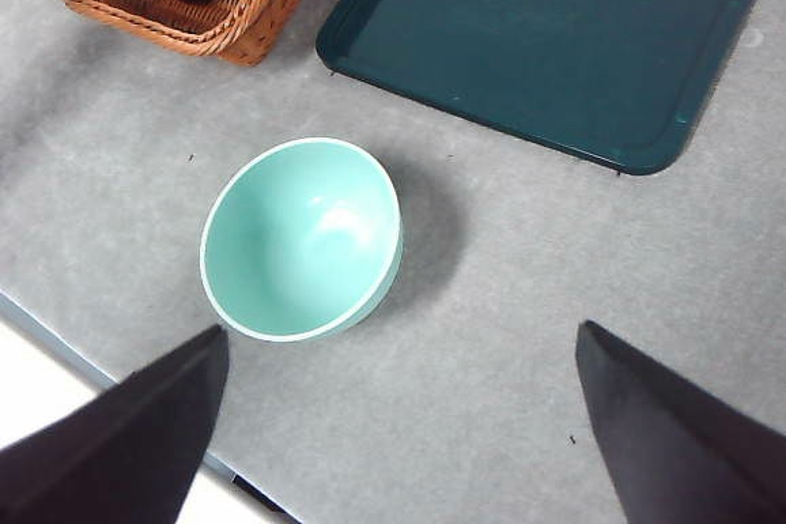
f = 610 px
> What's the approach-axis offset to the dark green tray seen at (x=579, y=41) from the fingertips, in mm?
Approximately 305 millimetres
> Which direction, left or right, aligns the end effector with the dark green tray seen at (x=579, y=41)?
Right
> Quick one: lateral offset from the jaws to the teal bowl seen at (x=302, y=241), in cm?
6.5 centimetres to the left
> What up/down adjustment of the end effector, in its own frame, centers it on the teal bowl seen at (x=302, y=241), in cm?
9.8 centimetres down
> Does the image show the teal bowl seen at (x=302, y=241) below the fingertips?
No
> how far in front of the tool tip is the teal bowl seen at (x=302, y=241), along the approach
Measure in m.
Approximately 0.253 metres
